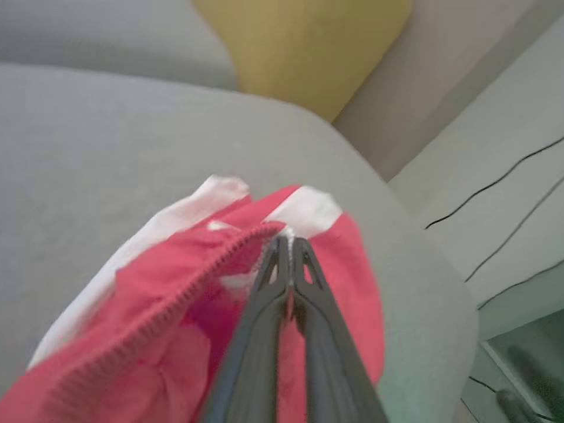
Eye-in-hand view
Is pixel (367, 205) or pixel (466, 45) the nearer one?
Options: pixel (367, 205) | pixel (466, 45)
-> pixel (367, 205)
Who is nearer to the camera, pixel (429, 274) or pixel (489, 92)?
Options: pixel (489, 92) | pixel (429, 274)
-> pixel (429, 274)
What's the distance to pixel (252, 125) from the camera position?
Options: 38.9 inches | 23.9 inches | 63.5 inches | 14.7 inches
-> 14.7 inches
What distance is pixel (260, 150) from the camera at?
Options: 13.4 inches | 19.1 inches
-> 13.4 inches
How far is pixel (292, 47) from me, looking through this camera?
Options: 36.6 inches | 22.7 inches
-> 22.7 inches
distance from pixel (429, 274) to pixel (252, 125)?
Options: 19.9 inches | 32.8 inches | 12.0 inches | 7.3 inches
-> 12.0 inches
